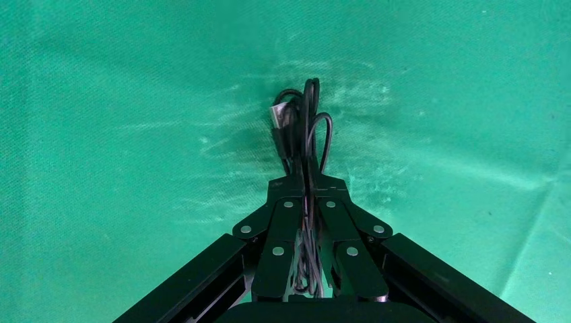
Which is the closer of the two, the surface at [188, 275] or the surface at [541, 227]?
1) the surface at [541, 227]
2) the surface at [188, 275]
2) the surface at [188, 275]

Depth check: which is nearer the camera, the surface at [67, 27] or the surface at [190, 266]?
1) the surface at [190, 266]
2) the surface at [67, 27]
1) the surface at [190, 266]

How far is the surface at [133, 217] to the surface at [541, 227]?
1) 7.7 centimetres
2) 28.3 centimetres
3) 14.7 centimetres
2) 28.3 centimetres

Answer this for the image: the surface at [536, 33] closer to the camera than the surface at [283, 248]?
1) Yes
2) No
2) No

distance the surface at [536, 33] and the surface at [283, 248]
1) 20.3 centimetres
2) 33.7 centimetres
1) 20.3 centimetres

